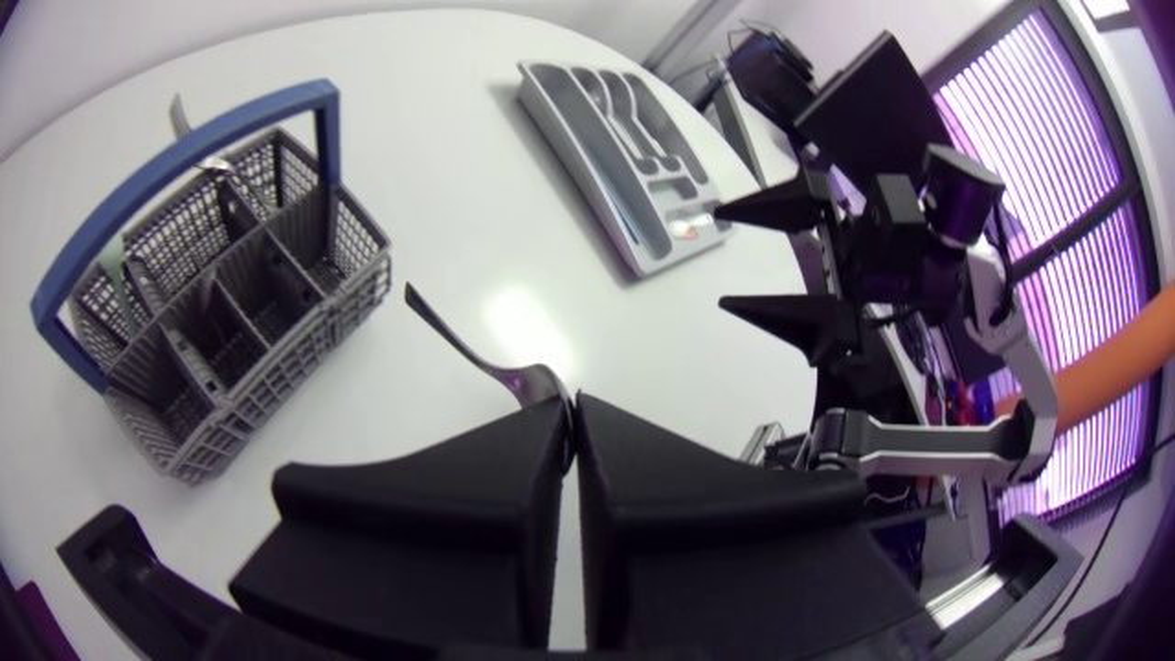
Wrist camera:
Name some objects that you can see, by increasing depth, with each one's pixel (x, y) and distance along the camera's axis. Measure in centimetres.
- gray cutlery tray: [650, 191]; 60.4 cm
- black monitor: [876, 116]; 91.9 cm

